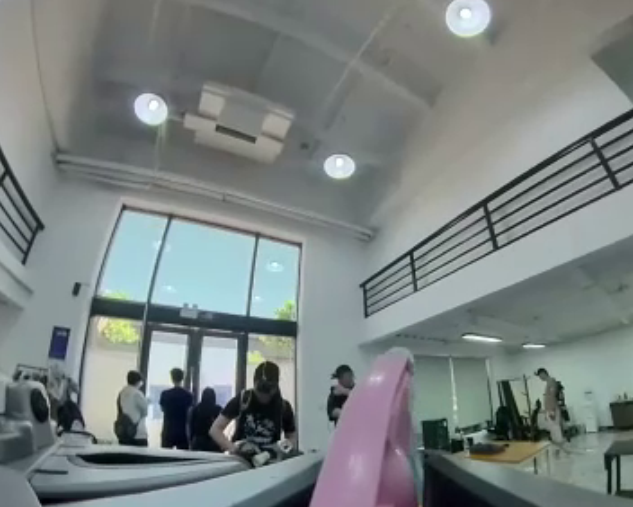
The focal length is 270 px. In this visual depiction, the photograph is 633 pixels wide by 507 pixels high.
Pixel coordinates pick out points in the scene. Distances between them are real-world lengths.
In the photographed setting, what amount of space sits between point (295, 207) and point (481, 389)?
249.60 inches

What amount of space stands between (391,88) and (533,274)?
12.359 feet

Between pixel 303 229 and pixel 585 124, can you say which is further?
pixel 303 229

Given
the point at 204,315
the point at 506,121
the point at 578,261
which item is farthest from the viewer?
the point at 204,315

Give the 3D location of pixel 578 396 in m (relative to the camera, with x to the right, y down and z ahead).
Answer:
(6.431, 3.321, 4.046)

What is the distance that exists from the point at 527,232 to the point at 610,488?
265.4 centimetres

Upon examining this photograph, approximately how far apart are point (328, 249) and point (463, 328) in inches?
123.10

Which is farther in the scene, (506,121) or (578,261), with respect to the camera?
(506,121)

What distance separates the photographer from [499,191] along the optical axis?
2904mm

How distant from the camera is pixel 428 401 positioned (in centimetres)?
492.1

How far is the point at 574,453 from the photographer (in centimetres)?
258.2

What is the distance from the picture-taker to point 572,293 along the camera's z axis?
2709 millimetres

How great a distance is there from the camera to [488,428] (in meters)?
5.01

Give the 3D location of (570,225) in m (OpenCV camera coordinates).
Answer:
(2.285, -0.408, 1.856)

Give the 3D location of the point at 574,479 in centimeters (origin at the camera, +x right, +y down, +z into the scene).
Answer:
(341.1, 298.9, 173.3)

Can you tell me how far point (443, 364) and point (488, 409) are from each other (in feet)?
6.86

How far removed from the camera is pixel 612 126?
5.593ft

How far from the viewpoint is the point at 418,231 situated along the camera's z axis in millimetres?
4417

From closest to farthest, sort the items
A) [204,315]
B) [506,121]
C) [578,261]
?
[578,261], [506,121], [204,315]

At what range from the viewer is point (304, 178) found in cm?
581.1

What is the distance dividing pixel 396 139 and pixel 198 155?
11.921 ft

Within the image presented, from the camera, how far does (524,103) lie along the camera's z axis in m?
2.94
